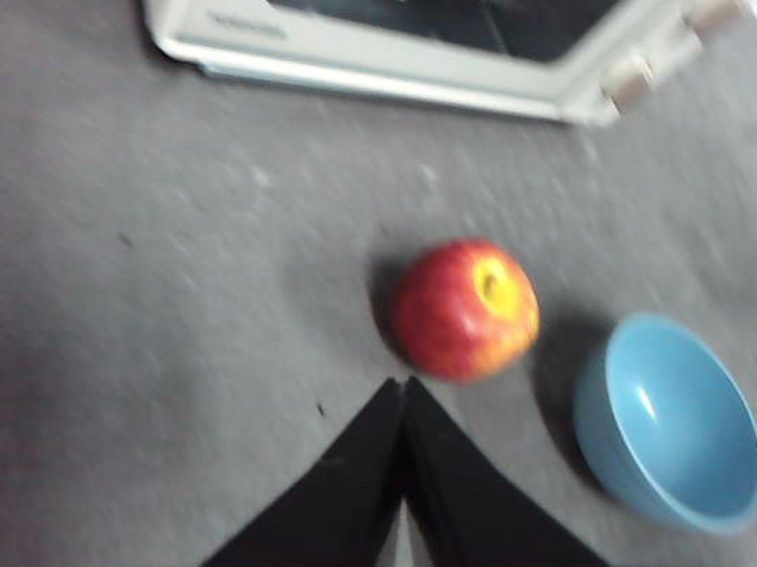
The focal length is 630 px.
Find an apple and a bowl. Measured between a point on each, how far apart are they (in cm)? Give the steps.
Apple: at (466, 309), depth ≈ 31.1 cm
Bowl: at (671, 424), depth ≈ 41.5 cm
Offset in the image plane ≈ 16.8 cm
Depth offset = 41.5 - 31.1 = 10.4 cm
Straight-line distance = sqrt(offset in the image plane^2 + depth offset^2) = sqrt(16.8^2 + 10.4^2) = 19.8 cm
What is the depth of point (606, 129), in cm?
59.8
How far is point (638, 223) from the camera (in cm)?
54.3
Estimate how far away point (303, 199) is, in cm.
37.3
